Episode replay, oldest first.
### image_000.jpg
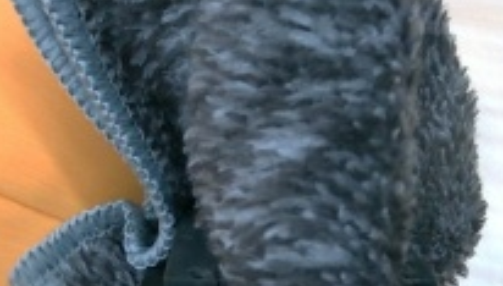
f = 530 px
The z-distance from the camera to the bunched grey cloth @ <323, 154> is 2.7 inches.
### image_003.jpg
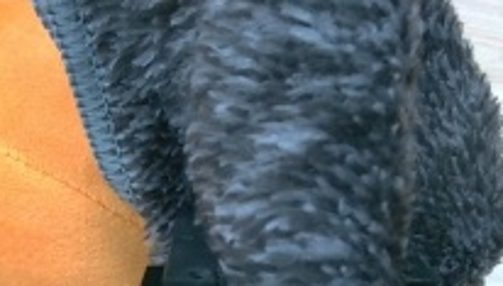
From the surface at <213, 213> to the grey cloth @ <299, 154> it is 0.6 inches.
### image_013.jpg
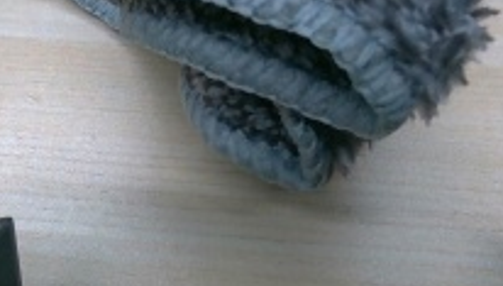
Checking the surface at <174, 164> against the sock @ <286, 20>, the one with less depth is the sock @ <286, 20>.
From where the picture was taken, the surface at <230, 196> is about 4.3 inches away.
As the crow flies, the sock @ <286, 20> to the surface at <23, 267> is 2.8 inches.
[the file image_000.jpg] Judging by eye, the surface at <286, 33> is 2.7 inches from the camera.
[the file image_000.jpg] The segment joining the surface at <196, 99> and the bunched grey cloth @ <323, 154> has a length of 0.8 inches.
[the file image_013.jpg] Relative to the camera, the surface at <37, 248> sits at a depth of 4.0 inches.
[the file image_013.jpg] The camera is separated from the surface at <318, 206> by 4.3 inches.
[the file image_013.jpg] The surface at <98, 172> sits 4.4 inches from the camera.
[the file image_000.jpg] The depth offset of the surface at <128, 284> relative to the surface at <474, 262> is -2.7 inches.
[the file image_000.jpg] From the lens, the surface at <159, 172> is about 3.6 inches away.
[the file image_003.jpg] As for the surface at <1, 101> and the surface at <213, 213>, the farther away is the surface at <1, 101>.
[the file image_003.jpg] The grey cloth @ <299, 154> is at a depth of 2.7 inches.
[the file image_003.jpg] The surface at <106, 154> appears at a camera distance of 3.4 inches.
